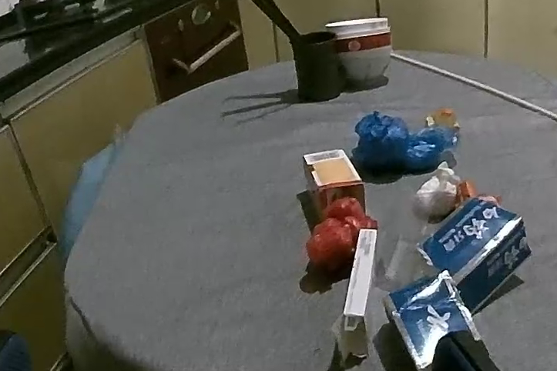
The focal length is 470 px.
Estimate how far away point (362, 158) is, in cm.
53.9
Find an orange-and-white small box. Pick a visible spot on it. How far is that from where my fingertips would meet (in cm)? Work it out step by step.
Where the fingertips would meet: at (225, 319), depth ~ 13.1 cm
Orange-and-white small box: at (334, 179), depth ~ 46.0 cm
Ahead = object depth - fingertip depth = 46.0 - 13.1 = 32.9 cm
Right of the fingertips ~ 10.7 cm
Down from the fingertips ~ -5.1 cm
Total distance = sqrt(ahead**2 + right**2 + down**2) = sqrt(32.9**2 + 10.7**2 + (-5.1)**2) = 35.0 cm
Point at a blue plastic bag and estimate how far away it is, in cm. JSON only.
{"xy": [385, 148], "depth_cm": 51.5}
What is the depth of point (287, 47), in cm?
185.7
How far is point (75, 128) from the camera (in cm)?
78.6
